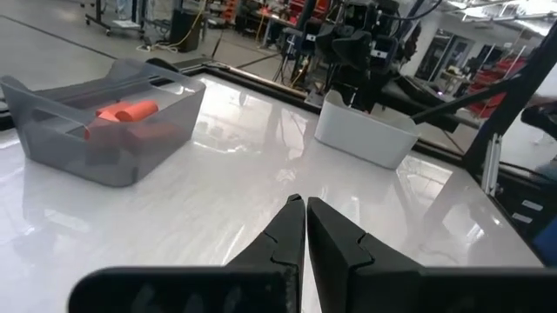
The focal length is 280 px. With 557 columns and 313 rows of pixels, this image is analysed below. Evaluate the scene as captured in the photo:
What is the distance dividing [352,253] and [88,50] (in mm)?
3129

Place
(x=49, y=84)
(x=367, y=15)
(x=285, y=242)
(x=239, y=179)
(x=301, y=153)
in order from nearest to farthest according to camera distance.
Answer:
(x=285, y=242)
(x=239, y=179)
(x=301, y=153)
(x=367, y=15)
(x=49, y=84)

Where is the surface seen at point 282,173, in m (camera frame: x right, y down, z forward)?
(0.002, 0.018, 0.353)

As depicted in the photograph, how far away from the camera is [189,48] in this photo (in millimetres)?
3376

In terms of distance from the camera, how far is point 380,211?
369mm

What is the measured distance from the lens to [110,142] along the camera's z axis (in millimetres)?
272

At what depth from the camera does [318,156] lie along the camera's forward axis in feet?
1.394

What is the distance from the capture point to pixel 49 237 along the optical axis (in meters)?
0.206

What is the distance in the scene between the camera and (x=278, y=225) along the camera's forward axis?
0.080 metres

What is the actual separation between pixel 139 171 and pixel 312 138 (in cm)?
27.3

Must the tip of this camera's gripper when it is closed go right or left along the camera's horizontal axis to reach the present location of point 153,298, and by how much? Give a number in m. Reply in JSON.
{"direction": "left", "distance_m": 0.026}

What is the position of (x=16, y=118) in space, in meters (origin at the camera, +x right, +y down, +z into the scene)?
(-0.250, -0.038, 0.264)

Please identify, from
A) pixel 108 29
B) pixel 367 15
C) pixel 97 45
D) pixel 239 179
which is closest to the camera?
pixel 239 179

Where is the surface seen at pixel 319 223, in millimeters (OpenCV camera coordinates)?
(11, 19, 83)

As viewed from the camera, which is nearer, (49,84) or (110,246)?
(110,246)

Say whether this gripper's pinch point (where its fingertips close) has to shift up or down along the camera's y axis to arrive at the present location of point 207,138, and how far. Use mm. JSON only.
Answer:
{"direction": "up", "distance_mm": 46}

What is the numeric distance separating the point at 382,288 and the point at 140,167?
0.292 metres

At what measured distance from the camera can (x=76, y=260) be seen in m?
0.198

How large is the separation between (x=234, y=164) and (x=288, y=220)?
26.5cm

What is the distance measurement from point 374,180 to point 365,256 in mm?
392

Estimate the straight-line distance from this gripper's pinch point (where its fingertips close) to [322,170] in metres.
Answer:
0.290

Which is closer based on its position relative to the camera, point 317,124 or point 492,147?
point 317,124

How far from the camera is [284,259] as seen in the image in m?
0.061

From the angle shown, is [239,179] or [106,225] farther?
[239,179]

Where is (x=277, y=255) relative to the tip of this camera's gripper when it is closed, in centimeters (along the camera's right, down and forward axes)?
(-1.1, 0.2, -4.7)

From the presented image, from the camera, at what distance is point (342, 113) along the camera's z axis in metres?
0.484

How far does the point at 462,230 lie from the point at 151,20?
4.057m
